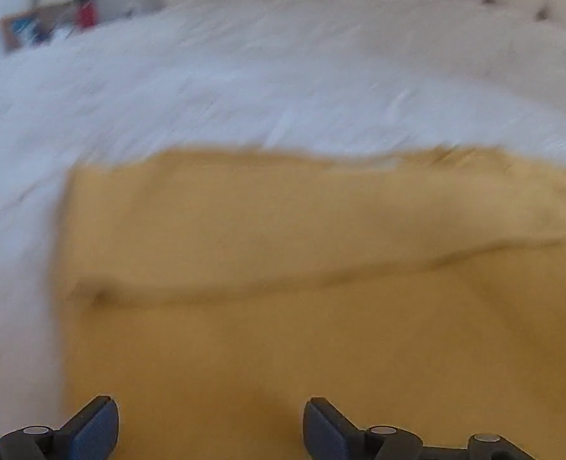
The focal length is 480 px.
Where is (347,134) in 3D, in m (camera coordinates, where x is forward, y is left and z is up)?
(0.392, -0.055, 0.081)

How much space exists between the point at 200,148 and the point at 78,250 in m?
0.145

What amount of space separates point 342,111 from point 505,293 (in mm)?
286

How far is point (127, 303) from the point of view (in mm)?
188

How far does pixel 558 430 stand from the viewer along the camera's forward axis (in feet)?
0.457

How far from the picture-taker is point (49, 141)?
0.362 meters

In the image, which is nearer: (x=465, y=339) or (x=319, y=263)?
(x=465, y=339)

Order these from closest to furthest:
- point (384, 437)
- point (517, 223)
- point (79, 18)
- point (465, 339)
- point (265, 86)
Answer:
1. point (384, 437)
2. point (465, 339)
3. point (517, 223)
4. point (265, 86)
5. point (79, 18)

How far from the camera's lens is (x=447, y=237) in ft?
0.819

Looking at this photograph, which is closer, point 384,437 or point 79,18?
point 384,437

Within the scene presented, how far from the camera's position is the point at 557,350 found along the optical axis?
17.7cm

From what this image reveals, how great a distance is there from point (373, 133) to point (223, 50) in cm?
43.3

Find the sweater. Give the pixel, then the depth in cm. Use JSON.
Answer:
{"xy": [344, 332], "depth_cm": 18.1}

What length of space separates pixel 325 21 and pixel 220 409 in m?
0.929

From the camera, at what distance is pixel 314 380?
158 mm

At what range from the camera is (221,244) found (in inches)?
9.07

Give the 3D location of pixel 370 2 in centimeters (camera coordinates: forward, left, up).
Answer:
(98.5, -21.2, 52.0)

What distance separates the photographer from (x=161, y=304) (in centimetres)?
18.8
